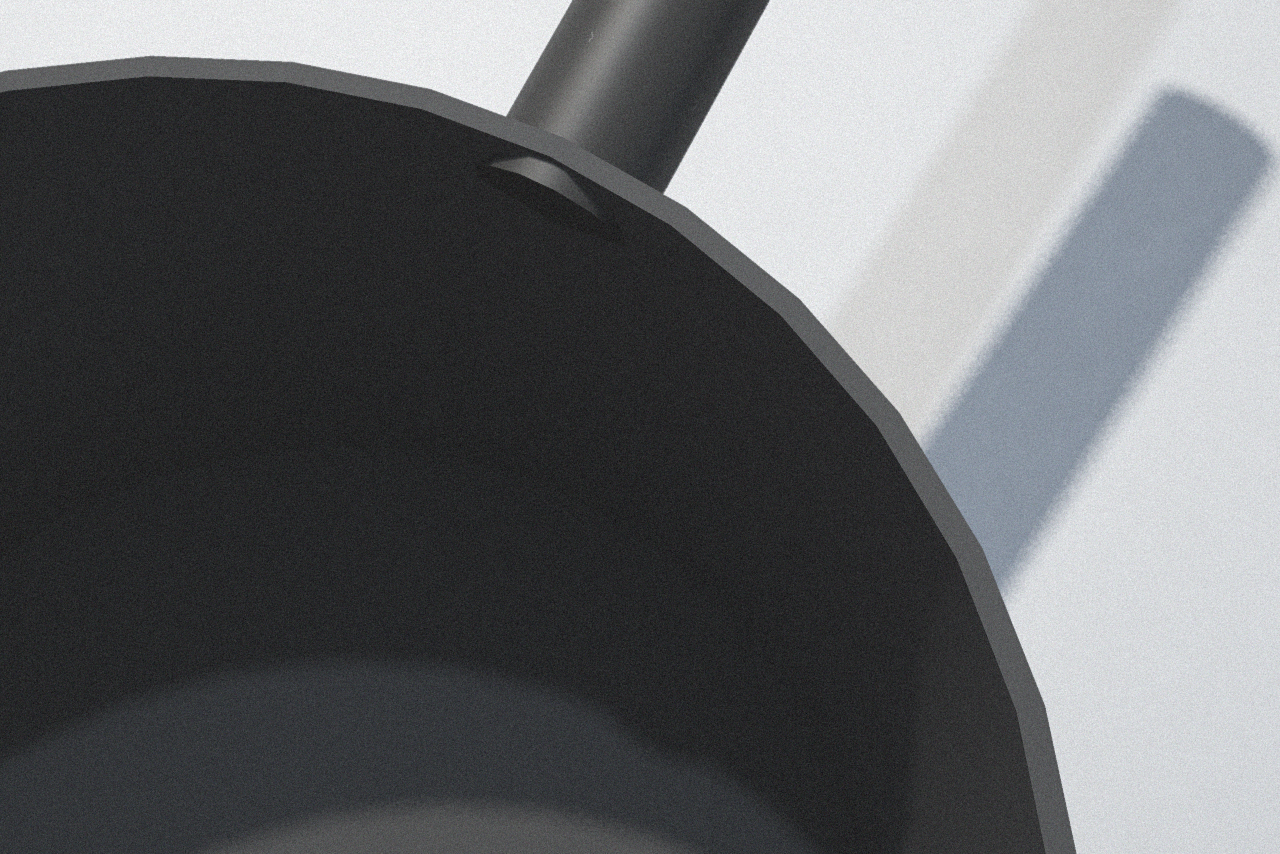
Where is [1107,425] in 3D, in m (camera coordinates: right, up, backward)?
(0.087, 0.000, -0.298)

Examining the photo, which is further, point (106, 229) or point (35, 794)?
point (35, 794)

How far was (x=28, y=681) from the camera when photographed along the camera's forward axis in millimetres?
278

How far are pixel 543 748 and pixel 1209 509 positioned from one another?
12.8 centimetres

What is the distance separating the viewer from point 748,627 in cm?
27.5

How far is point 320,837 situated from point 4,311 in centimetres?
10.0

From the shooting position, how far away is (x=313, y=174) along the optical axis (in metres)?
0.211

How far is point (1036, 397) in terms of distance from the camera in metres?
0.300

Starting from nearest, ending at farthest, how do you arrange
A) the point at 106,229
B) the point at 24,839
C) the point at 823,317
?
the point at 106,229 < the point at 24,839 < the point at 823,317

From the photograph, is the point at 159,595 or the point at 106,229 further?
the point at 159,595

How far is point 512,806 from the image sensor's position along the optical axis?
269 millimetres

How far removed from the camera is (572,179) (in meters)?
0.189

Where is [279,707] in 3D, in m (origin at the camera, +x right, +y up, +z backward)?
(-0.062, -0.048, -0.276)

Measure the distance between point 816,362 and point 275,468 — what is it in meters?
0.144

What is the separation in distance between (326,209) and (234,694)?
99mm

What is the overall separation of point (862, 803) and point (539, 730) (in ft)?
0.187

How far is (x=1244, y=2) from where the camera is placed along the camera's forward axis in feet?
1.097

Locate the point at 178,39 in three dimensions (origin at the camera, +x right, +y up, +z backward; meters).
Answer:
(-0.097, 0.081, -0.335)

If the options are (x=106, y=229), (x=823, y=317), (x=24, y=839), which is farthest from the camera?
(x=823, y=317)

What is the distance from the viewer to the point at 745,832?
0.266 m

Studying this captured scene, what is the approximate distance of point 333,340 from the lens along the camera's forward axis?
25.5 cm

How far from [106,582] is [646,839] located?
0.106m

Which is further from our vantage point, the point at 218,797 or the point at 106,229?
the point at 218,797
